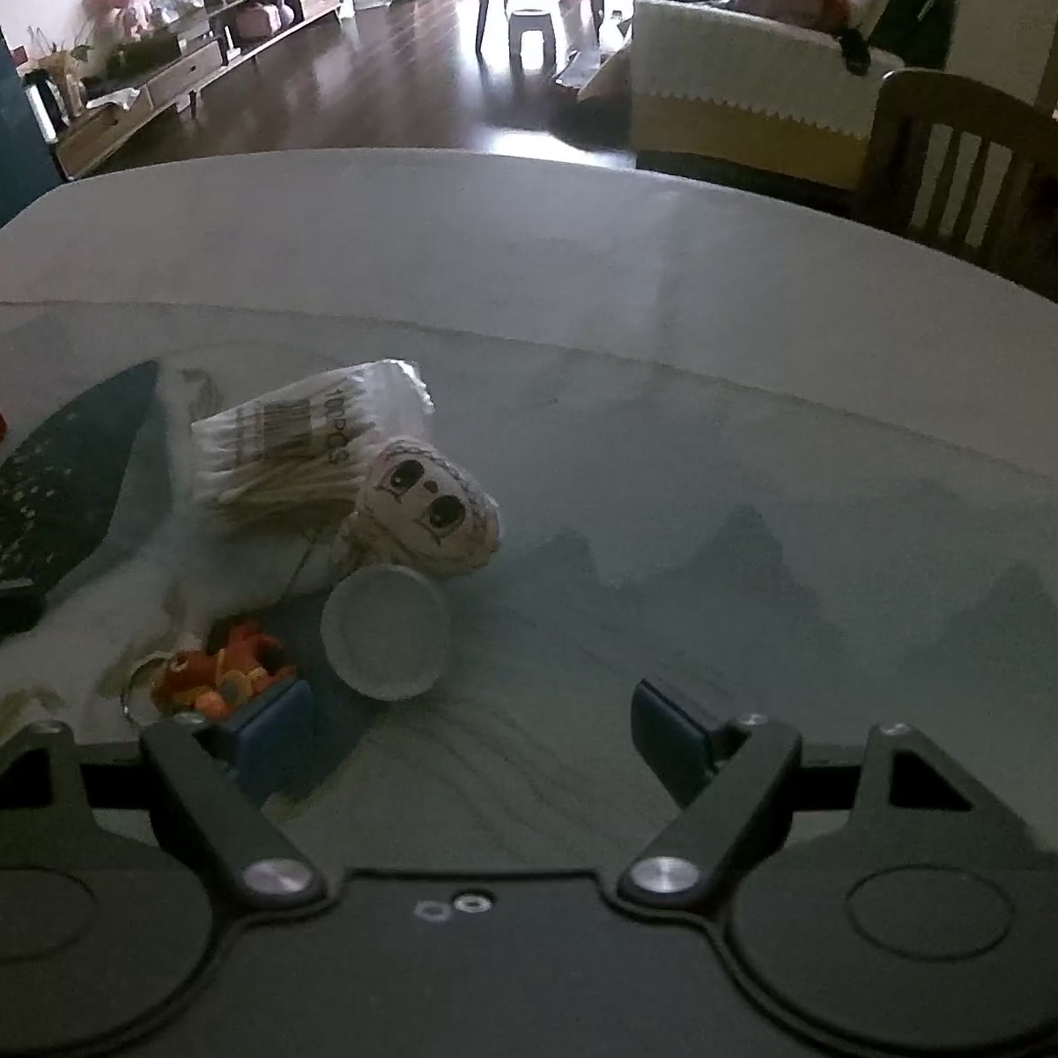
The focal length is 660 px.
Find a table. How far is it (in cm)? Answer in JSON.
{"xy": [754, 375], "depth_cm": 26.0}
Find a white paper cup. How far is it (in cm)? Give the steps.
Pixel: (386, 635)
Opposite edges: (386, 564), (386, 702)
Size in the image = 702 - 564 = 138 px
Actual size ~ 4.1 cm
Depth = focal length * actual size / size in the image = 660 * 4.1 / 138 = 19.6 cm
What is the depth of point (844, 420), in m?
0.244
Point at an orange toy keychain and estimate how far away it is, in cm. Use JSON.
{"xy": [225, 668], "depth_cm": 19.4}
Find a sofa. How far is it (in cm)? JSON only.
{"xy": [742, 83], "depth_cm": 120.7}
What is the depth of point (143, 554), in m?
0.236
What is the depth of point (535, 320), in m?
0.286
